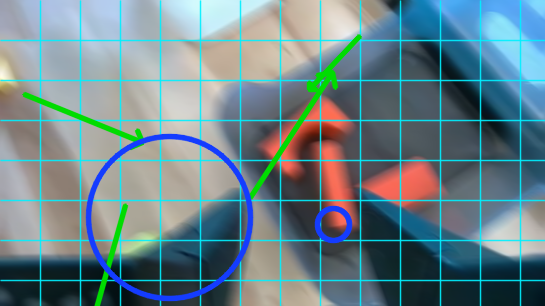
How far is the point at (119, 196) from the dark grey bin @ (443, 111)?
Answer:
286 millimeters
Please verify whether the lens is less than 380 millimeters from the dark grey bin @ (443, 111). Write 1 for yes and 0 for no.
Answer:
1
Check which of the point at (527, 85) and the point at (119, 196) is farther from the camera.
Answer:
The point at (119, 196)
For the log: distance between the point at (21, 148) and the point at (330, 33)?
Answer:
302 millimeters
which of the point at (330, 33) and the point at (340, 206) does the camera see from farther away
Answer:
The point at (330, 33)
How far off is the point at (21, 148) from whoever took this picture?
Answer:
244 millimeters
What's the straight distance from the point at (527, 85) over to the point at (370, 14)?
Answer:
146 millimeters
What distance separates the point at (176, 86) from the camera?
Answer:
255 millimeters
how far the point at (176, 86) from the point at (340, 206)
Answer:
181 millimeters
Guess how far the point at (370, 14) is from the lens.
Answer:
269 millimeters
